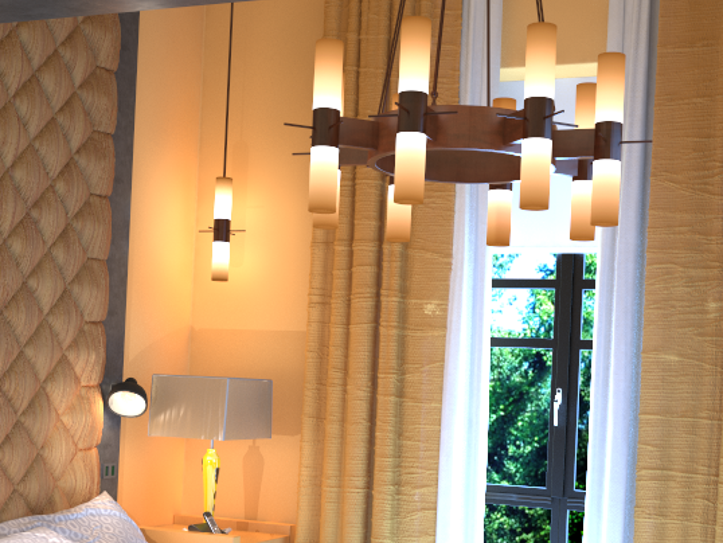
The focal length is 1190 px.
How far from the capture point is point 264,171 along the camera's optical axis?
21.0 feet

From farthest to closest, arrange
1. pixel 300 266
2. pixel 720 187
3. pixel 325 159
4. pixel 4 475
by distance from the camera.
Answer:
pixel 300 266 → pixel 720 187 → pixel 4 475 → pixel 325 159

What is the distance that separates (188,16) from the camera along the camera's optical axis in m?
6.48

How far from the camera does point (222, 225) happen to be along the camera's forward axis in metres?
6.18

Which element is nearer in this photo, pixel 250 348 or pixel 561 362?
pixel 561 362

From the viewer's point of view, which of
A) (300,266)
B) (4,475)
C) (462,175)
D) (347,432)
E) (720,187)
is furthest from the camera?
(300,266)

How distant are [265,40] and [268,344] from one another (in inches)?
63.5

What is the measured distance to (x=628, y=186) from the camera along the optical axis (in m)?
5.49

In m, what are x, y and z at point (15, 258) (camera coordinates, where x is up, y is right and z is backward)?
(0.05, -1.45, -5.02)

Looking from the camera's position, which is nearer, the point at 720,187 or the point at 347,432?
the point at 720,187

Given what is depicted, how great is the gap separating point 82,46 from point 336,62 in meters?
2.06

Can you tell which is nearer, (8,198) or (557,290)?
(8,198)

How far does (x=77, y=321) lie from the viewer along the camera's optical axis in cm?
536

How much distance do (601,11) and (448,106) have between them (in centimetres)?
240

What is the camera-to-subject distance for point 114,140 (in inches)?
226

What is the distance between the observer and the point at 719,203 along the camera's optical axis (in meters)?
5.33

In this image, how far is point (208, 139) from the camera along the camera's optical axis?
654 cm

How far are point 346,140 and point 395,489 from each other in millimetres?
2467

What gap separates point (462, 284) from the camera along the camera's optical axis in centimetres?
573

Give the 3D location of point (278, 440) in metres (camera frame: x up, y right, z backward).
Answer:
(-0.88, -0.43, -6.19)

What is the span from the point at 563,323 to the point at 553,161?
2.20 metres

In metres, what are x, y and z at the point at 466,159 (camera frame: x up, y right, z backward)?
(0.39, 0.37, -4.25)

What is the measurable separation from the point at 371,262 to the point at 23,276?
1.68 meters
